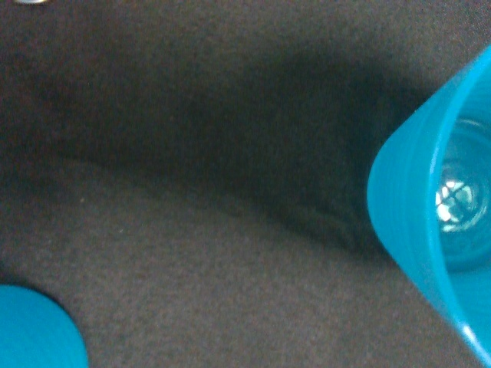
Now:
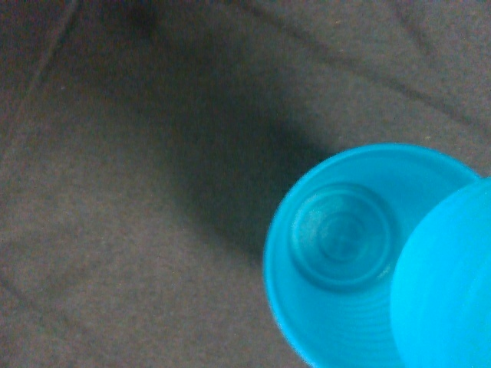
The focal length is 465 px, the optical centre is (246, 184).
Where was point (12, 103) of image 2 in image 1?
out of view
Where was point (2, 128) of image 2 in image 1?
out of view
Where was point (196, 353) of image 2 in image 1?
out of view
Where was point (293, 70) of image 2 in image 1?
out of view
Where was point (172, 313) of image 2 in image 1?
out of view
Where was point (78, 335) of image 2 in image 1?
out of view
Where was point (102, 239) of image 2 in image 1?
out of view
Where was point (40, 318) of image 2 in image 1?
out of view
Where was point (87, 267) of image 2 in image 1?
out of view
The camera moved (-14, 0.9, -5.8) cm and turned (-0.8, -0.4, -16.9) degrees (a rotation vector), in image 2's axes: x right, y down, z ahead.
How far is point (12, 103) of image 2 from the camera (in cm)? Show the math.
Match in image 1: out of view, so can't triangulate
Estimated depth ≈ 22.9 cm
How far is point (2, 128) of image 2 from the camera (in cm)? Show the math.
Match in image 1: out of view, so can't triangulate
Estimated depth ≈ 22.9 cm
